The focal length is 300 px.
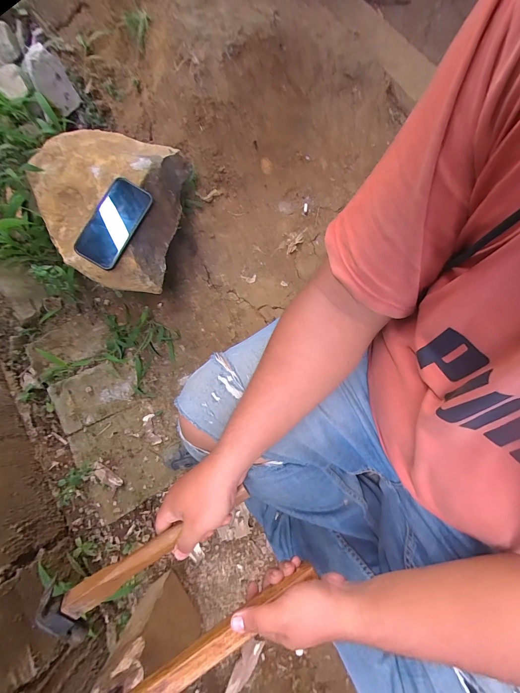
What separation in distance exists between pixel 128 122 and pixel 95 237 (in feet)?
1.288

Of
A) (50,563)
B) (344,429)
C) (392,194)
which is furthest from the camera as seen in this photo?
(50,563)

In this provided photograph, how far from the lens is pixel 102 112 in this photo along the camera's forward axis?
29.89 inches

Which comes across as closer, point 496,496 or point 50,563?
point 496,496

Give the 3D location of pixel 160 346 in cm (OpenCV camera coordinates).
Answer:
(-23.6, 0.1, 70.1)

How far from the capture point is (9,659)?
16.30 inches

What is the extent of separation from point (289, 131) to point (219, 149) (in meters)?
0.207

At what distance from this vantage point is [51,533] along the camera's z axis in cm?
58.1

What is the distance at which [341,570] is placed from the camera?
460 mm

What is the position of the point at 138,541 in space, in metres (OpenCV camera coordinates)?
(-0.258, 0.414, 0.627)

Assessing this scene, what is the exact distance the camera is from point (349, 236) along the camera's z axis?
0.956 ft

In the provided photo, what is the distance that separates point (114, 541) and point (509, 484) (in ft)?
2.319

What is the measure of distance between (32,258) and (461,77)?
34.55 inches

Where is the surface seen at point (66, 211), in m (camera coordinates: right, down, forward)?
(-0.406, -0.284, 0.621)

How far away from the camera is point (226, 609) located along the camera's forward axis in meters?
0.599

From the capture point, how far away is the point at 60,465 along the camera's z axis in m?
0.651

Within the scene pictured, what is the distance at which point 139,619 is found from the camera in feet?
1.535

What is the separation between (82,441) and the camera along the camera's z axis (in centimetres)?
65.1

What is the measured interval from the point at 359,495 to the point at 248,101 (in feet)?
2.947

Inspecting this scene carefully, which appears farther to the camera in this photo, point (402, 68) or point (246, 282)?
point (402, 68)

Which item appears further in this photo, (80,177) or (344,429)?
(80,177)

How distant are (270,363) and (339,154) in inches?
28.69

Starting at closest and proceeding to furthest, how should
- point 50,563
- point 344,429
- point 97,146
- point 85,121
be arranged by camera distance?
point 344,429, point 50,563, point 97,146, point 85,121
